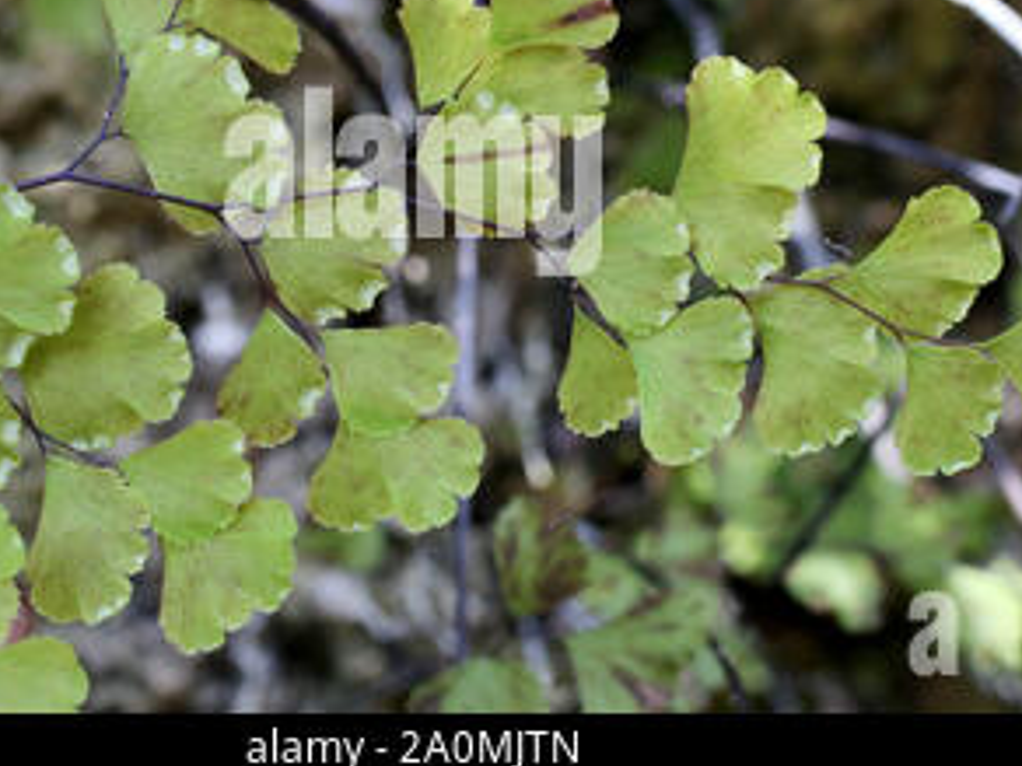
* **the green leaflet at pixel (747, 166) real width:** 0.9 centimetres.
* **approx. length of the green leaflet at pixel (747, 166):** 1.4 centimetres.
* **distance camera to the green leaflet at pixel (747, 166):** 11.5 centimetres.
